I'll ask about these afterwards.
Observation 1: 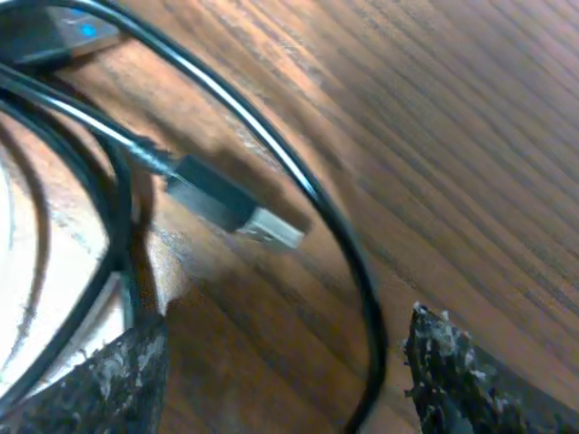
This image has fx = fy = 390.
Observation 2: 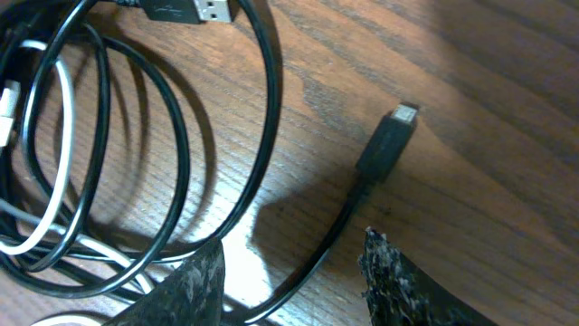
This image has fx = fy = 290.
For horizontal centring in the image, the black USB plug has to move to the left.
